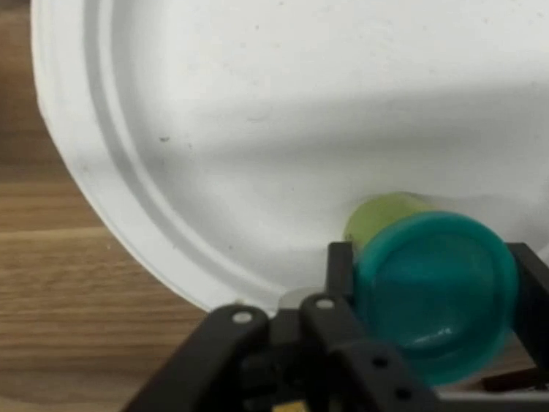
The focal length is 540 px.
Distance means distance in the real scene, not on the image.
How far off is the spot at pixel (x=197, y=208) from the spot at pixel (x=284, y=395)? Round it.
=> About 0.10 m.
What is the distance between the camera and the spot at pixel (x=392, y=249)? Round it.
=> Roughly 0.14 m.
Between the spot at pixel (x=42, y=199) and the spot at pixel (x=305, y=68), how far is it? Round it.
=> About 0.11 m, straight-line.
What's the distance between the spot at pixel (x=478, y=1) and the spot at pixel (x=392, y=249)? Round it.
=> Looks like 0.09 m.
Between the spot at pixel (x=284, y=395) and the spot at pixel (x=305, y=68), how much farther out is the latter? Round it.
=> Looks like 0.07 m.
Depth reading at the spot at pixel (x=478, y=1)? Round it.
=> It's about 0.17 m away.
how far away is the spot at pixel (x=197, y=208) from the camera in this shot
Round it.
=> Close to 0.21 m.
